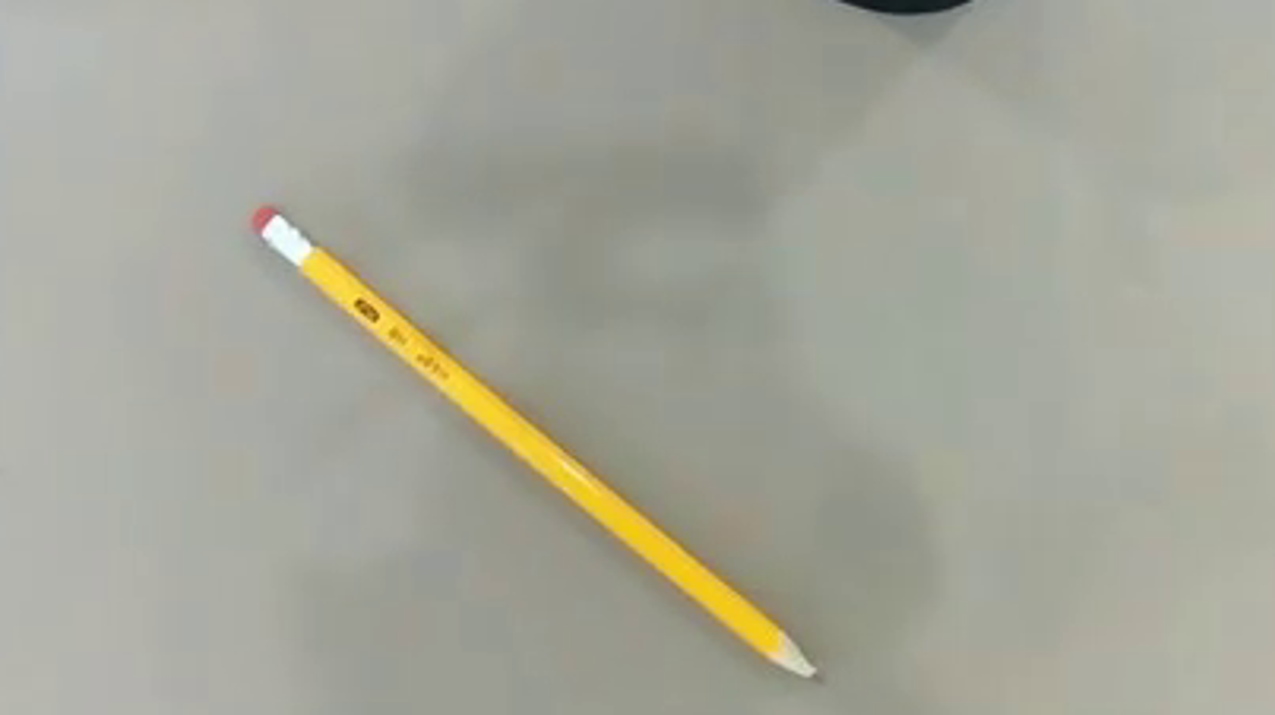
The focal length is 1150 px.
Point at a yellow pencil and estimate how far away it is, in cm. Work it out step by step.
Pixel: (343, 289)
Edges: (258, 218), (811, 676)
Apparent size = √((811 - 258)² + (676 - 218)²) = 718 px
True size ≈ 18.5 cm
Distance = focal length × true size / apparent size = 1150 × 18.5 / 718 = 29.6 cm
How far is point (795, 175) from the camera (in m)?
0.282
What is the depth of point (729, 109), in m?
0.280
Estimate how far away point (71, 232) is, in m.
0.277
